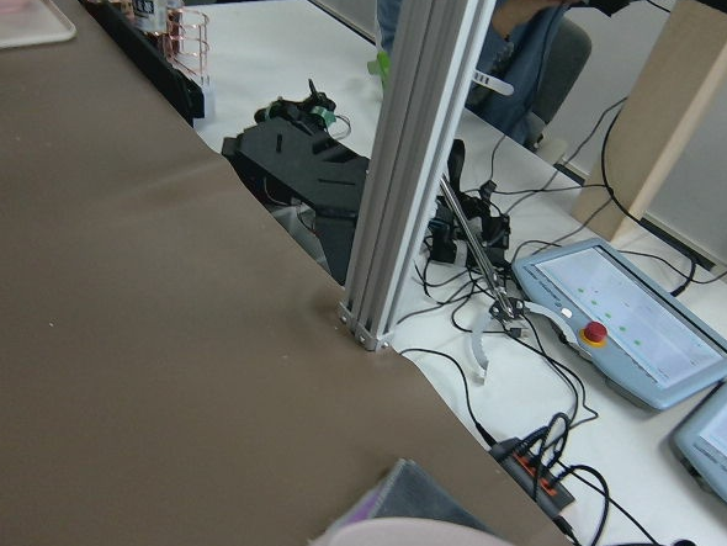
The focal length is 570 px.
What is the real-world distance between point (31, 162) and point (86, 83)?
23.6 cm

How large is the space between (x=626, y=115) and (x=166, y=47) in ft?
2.915

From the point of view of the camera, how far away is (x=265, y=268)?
695 mm

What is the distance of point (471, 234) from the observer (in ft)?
2.969

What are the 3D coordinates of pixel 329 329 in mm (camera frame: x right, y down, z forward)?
(-38, 63, 636)

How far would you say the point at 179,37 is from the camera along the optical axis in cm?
119.9

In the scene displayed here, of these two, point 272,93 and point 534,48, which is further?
point 534,48

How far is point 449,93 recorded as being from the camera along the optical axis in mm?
432

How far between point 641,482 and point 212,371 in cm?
51.5

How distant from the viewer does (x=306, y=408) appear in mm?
559

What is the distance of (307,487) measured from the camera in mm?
502

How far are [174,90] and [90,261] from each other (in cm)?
39.2

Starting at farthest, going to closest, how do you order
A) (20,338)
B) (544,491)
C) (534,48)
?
(534,48) → (544,491) → (20,338)

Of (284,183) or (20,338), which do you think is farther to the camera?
(284,183)

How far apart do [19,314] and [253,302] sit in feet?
0.786

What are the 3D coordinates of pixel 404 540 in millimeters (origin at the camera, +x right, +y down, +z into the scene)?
(10, 63, 133)

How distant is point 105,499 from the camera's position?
1.528 feet

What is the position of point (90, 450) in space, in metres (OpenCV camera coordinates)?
(-0.239, 0.155, 0.494)

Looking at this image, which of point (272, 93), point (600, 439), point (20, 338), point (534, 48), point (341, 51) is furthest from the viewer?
point (341, 51)

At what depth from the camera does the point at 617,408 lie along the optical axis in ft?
2.476

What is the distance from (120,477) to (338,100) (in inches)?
38.45

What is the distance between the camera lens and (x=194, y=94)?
1.051 m
